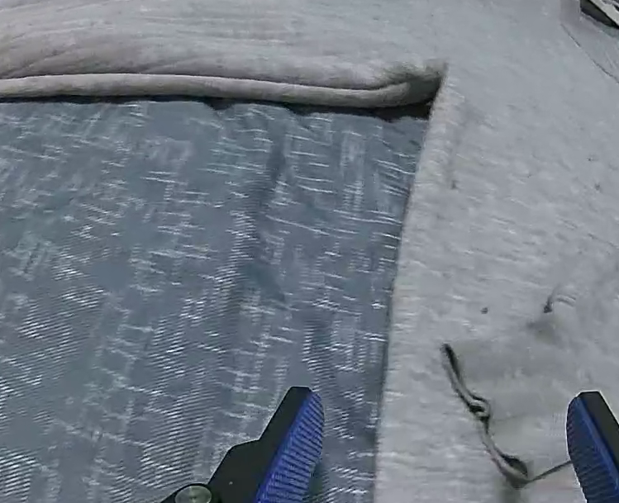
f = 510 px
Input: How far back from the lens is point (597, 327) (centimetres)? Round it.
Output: 20 centimetres
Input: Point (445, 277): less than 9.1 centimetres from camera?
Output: No
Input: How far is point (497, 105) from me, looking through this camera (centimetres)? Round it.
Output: 28 centimetres
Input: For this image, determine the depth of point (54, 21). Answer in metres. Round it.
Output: 0.23 metres
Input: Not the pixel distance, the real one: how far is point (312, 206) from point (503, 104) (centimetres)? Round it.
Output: 14 centimetres
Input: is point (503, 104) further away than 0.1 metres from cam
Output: Yes
